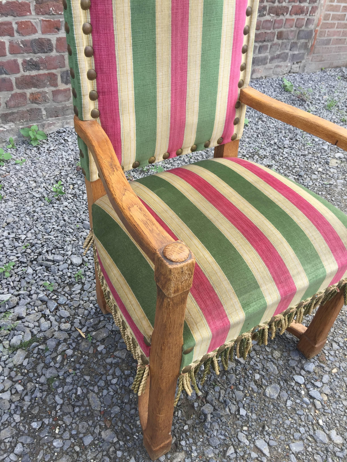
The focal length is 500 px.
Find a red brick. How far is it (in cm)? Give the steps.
Location: (31, 46)
Edge pixels: (9, 47), (52, 45)
Apparent size = √((52 - 9)² + (47 - 45)²) = 43 px
True size ≈ 23.6 cm
Depth = focal length × true size / apparent size = 500 × 23.6 / 43 = 274.4 cm
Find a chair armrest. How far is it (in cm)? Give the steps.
Location: (122, 191)
Edge pixels: (75, 116), (154, 258)
Apparent size = √((154 - 75)² + (258 - 116)²) = 162 px
True size ≈ 39.6 cm
Depth = focal length × true size / apparent size = 500 × 39.6 / 162 = 122.2 cm
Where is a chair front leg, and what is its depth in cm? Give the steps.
Location: (166, 344)
Edge pixels: (153, 459), (177, 241)
Apparent size = √((177 - 153)² + (459 - 241)²) = 219 px
True size ≈ 51.9 cm
Depth = focal length × true size / apparent size = 500 × 51.9 / 219 = 118.5 cm
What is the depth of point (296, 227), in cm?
145.1
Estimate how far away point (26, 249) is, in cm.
222.2
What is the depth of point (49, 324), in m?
1.929
